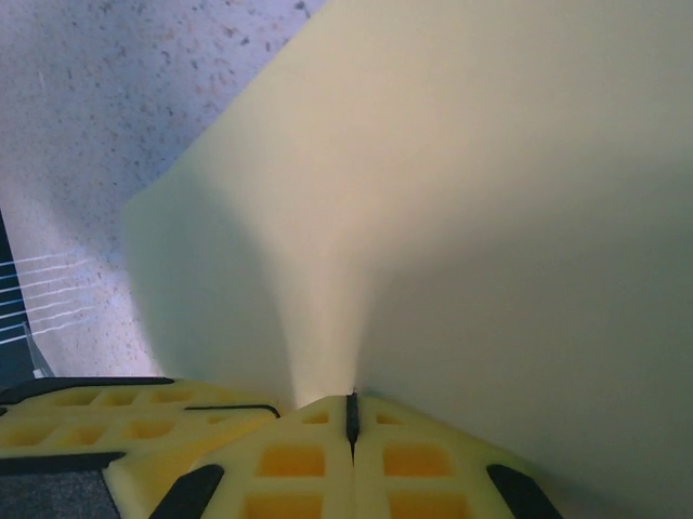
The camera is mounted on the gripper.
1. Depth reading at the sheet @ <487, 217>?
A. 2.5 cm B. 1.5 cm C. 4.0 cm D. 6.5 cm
D.
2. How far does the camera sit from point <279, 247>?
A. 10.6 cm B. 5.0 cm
A.
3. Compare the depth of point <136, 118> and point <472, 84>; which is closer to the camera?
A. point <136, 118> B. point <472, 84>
B.
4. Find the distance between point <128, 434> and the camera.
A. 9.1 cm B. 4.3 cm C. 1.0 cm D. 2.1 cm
A.
